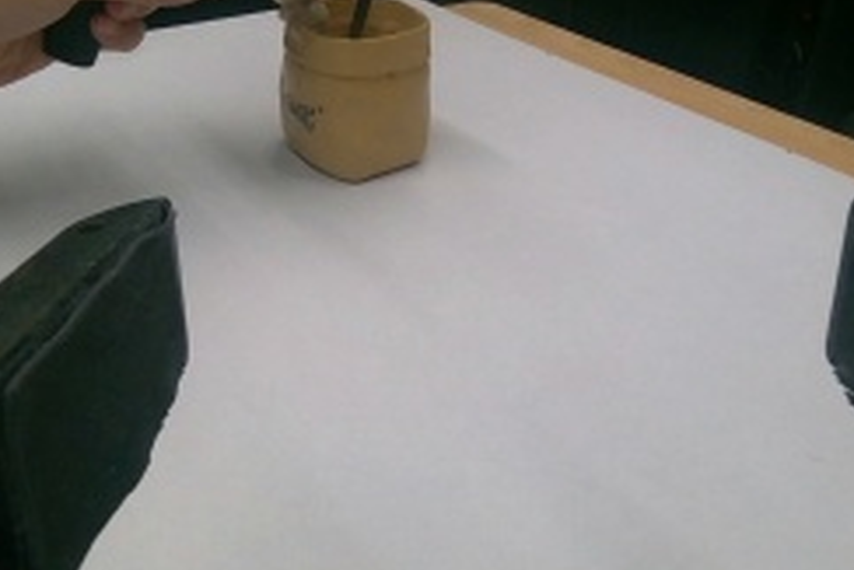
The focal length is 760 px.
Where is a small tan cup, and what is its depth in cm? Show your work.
Pixel: (358, 110)
Edge pixels: (281, 87), (428, 87)
Apparent size = 428 - 281 = 147 px
Physical size ≈ 7.5 cm
Depth = focal length × physical size / apparent size = 760 × 7.5 / 147 = 38.8 cm
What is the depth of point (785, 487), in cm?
23.3
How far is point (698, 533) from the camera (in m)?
0.216
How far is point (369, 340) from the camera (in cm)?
28.5
